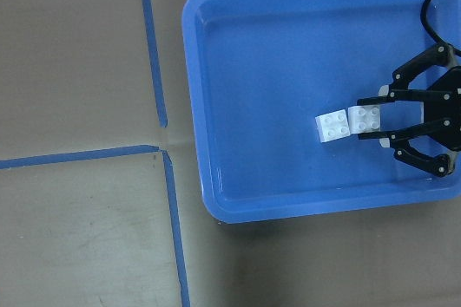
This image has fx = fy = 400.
(1) Does the white block seen at column 332, row 125 surpass 0.025m in width?
A) Yes
B) No
Solution: A
(2) What is the distance between the white block seen at column 332, row 125 and the blue plastic tray seen at column 276, row 61, measured point to point?
A) 0.103m
B) 0.059m
Solution: A
(3) Depth of the blue plastic tray from the viewer?
A) 0.056m
B) 0.487m
C) 0.237m
D) 0.115m
Solution: B
